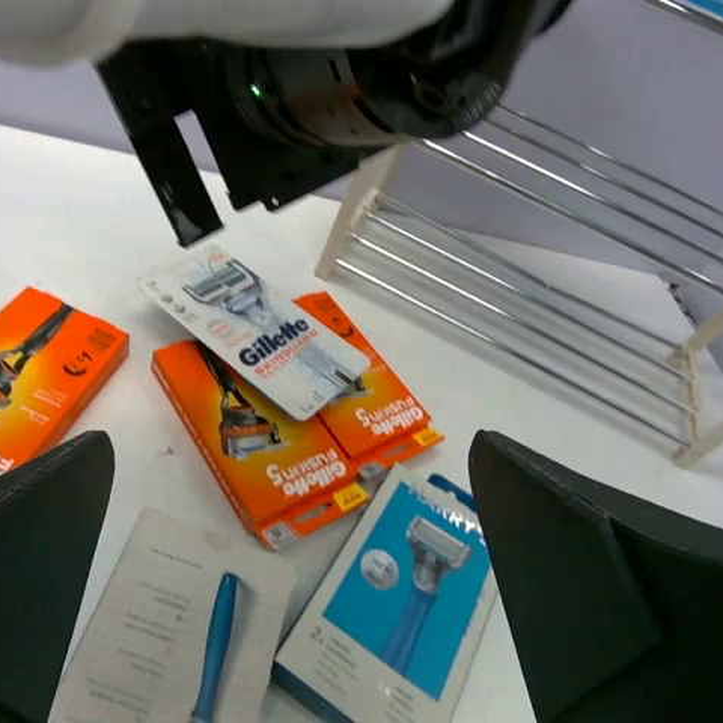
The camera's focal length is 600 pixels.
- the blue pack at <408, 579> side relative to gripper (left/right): Right.
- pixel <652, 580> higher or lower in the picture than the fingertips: Lower.
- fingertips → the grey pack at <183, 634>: 26.3 centimeters.
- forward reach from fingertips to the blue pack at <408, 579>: 7.0 centimeters.
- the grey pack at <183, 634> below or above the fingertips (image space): Below.
